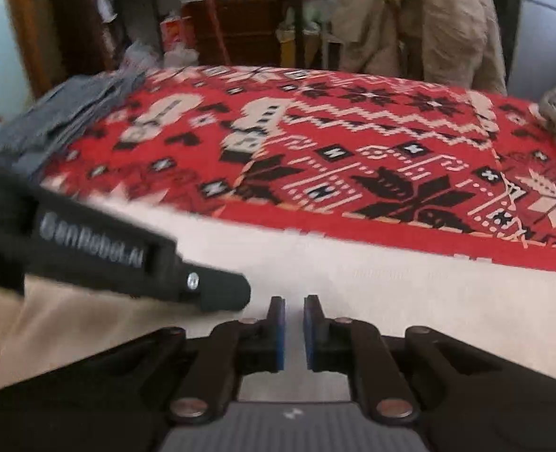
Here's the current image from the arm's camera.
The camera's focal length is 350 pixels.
**Where along the depth axis is the beige jacket at pixel (415,4), counting from the camera?
A) 134.2 centimeters
B) 82.3 centimeters**
B) 82.3 centimeters

**Measure how far the beige jacket at pixel (415,4) and the spot at pixel (211,97) are from each other.
A) 7.6 centimeters
B) 79.8 centimeters
C) 16.6 centimeters
D) 36.4 centimeters**
B) 79.8 centimeters

**depth of the spot at pixel (481,140)
A) 17.7 centimeters
B) 31.1 centimeters
C) 10.1 centimeters**
B) 31.1 centimeters

